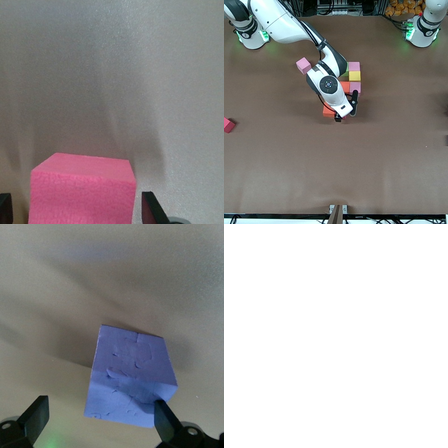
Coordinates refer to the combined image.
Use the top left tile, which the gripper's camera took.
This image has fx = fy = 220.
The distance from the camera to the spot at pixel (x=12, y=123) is 18.1 centimetres.
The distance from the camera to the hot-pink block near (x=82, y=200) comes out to 12.1 centimetres.
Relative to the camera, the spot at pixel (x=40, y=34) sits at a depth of 18.2 centimetres.
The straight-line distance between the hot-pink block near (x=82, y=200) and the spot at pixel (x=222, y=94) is 13.5 centimetres.
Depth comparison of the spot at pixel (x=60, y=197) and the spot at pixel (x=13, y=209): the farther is the spot at pixel (x=13, y=209).
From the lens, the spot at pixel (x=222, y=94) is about 18.1 centimetres away.
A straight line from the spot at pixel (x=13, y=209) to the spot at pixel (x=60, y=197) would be 8.7 centimetres long.
